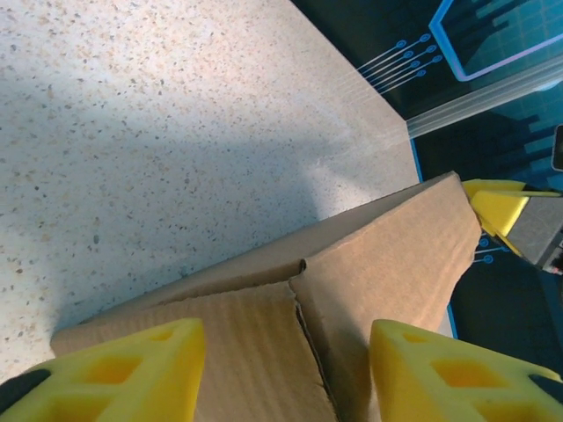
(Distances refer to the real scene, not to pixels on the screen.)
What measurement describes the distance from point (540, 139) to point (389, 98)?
1.077 feet

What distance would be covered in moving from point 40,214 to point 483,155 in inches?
33.79

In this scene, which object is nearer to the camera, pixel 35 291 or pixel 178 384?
pixel 178 384

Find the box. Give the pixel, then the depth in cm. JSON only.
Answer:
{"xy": [378, 264], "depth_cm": 13.4}

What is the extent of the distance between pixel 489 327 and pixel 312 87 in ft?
2.011

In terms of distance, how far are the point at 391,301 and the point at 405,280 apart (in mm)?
21

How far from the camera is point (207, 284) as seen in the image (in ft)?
0.422

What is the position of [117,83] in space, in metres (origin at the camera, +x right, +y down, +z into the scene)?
(-0.117, -0.091, 0.243)

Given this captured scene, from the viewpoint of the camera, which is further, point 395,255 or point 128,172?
point 128,172

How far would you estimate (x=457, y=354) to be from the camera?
7.0 cm

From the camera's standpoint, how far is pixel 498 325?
0.699m

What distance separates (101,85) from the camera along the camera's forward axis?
0.233 metres

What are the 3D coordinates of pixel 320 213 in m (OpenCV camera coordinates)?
(0.047, 0.003, 0.415)

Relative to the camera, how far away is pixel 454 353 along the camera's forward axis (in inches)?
2.75

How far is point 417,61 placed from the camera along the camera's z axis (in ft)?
2.266

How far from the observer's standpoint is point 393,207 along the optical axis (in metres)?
0.173

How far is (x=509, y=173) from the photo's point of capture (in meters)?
0.744
